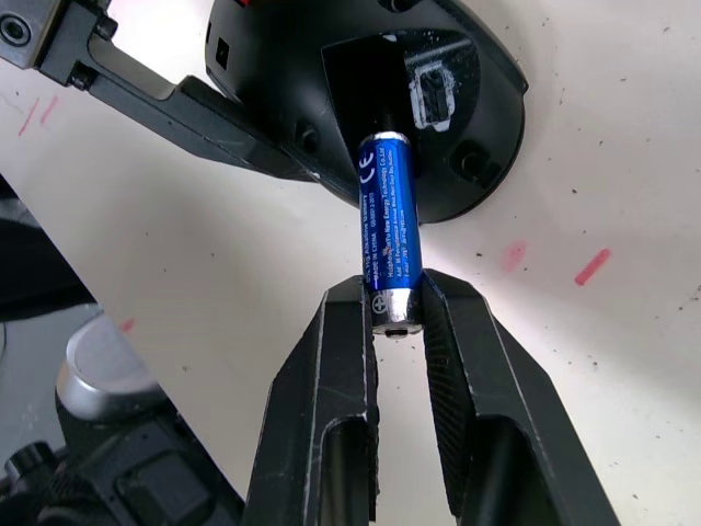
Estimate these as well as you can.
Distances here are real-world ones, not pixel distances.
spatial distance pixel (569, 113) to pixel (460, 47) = 4 cm
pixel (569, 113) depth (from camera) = 11 cm
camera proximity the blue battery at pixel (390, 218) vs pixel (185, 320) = the blue battery at pixel (390, 218)
